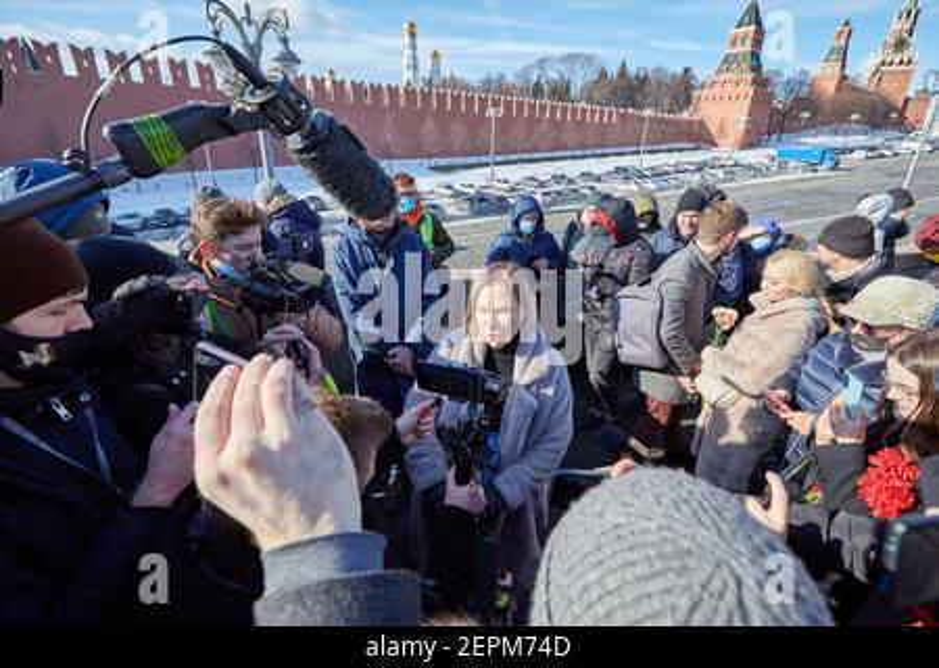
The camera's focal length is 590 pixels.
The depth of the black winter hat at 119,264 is 1.38 metres.
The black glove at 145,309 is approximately 0.11 metres in width.
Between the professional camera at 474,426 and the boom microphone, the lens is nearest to the boom microphone.
